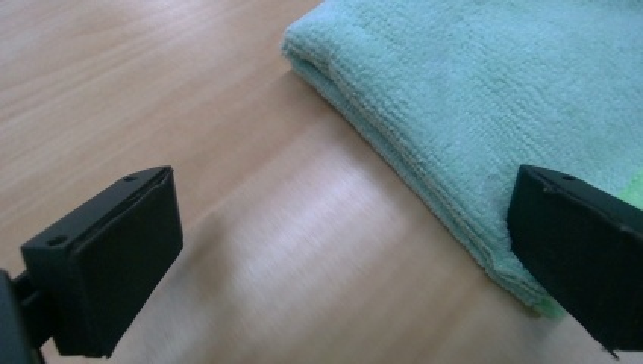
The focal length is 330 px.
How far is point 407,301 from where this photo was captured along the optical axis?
93mm

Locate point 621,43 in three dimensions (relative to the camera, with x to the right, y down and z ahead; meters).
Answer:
(0.094, -0.043, 0.102)

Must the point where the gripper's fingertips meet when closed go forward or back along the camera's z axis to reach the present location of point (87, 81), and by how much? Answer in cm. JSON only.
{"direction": "forward", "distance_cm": 1.9}

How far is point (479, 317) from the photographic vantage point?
9.1 cm

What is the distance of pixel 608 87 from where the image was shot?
96 millimetres

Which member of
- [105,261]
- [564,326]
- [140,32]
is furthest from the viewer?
[140,32]

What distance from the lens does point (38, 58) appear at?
138 mm

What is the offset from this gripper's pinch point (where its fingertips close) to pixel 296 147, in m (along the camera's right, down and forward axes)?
(-0.019, -0.018, 0.002)

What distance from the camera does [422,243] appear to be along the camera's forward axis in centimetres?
10.0

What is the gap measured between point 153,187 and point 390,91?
0.065 meters

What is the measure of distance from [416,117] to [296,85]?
55 mm

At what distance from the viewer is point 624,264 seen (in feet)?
0.180

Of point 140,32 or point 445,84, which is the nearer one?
point 445,84

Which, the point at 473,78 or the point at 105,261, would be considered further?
the point at 473,78

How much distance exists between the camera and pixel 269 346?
90 mm

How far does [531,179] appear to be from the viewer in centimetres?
7.3

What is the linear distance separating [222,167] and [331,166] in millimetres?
37

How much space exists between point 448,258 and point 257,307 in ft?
0.190

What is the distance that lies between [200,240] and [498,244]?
8.4 cm

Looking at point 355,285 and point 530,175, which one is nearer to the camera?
point 530,175

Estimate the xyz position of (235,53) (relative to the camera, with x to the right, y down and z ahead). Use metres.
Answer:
(-0.034, -0.052, 0.134)

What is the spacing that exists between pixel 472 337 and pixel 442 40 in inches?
3.43

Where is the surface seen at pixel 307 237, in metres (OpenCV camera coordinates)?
(-0.004, 0.017, 0.102)

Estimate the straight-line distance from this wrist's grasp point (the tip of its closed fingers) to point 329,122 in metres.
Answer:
0.030

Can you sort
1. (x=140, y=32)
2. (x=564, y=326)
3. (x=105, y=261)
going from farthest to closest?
(x=140, y=32) > (x=564, y=326) > (x=105, y=261)

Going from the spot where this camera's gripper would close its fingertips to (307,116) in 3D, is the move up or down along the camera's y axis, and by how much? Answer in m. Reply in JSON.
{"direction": "up", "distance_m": 0.031}

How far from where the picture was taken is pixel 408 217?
0.103m
